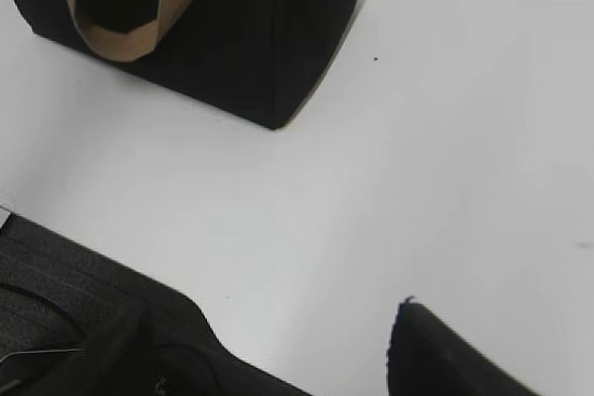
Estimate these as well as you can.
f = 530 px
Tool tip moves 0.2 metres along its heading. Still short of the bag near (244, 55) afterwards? Yes.
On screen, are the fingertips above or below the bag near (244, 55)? Below.
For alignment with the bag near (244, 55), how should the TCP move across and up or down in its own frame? 0.014 metres to the left, 0.037 metres up.
